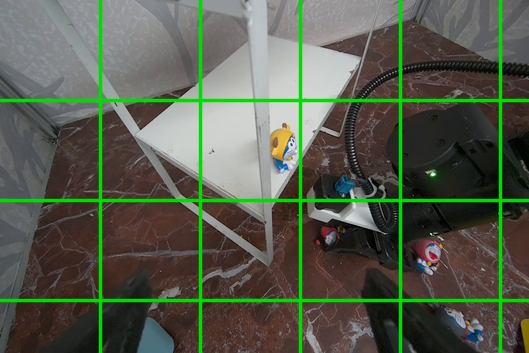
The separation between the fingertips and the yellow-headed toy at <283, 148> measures 5.1 inches.
